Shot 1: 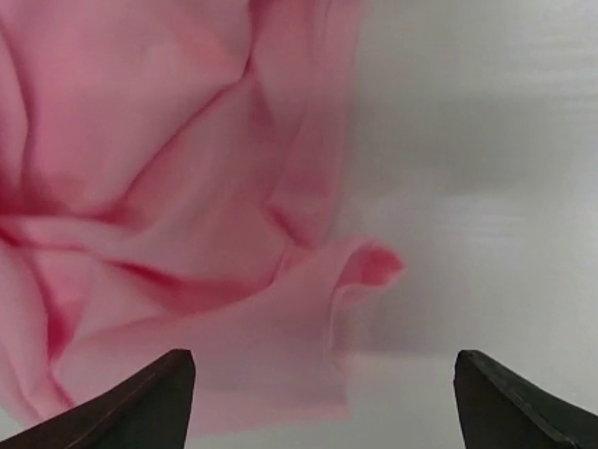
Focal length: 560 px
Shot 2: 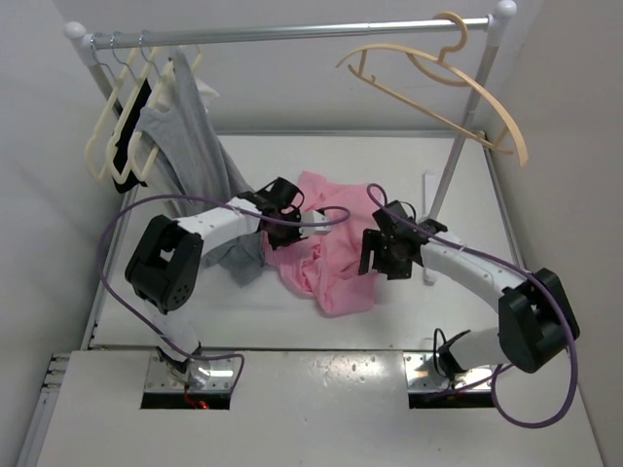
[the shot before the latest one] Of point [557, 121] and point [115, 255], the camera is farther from point [115, 255].
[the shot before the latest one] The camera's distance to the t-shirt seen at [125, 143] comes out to 20.9 centimeters.
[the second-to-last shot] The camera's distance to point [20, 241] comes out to 23.2 centimeters.
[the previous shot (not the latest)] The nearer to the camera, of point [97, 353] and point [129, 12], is point [129, 12].
